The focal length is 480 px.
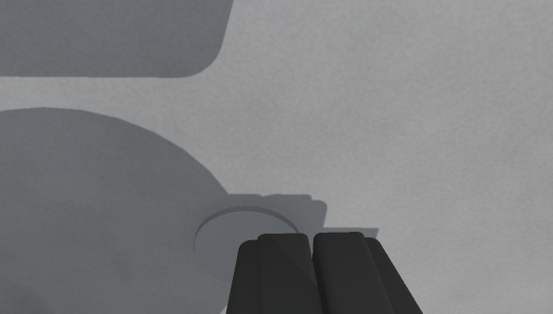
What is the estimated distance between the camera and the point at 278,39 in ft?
0.261

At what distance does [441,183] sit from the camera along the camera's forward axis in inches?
3.85

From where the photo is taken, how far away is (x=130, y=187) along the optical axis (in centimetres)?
9.9

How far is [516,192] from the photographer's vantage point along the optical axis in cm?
9.9

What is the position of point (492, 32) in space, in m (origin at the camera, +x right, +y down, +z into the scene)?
(0.035, -0.020, 0.079)

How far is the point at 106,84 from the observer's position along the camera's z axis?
0.278 ft

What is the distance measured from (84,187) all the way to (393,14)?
6.9cm

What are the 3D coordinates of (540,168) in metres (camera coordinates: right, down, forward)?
(0.051, 0.002, 0.095)

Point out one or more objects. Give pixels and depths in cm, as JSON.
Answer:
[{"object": "coin", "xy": [232, 232], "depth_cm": 10.4}]

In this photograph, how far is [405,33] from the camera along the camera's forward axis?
79 millimetres

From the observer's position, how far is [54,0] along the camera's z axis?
0.248 feet

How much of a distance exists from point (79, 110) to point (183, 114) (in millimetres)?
19

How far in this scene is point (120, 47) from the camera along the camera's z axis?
8.0 centimetres
